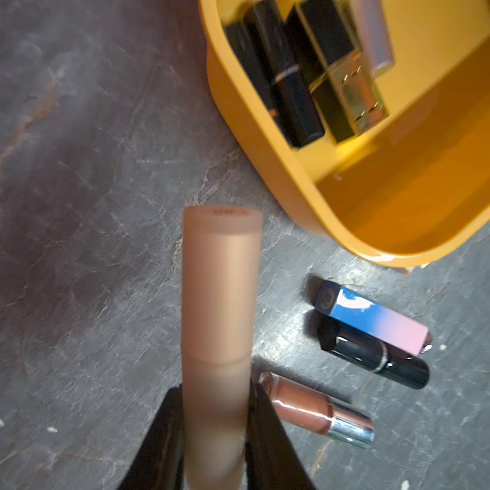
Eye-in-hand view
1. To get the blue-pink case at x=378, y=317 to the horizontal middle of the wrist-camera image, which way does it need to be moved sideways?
Left.
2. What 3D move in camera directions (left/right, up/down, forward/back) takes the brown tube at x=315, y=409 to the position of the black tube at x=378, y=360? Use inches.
Right by 1.6 in / up by 1.0 in / forward by 0.2 in.
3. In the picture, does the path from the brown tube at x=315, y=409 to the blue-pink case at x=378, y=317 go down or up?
Up.
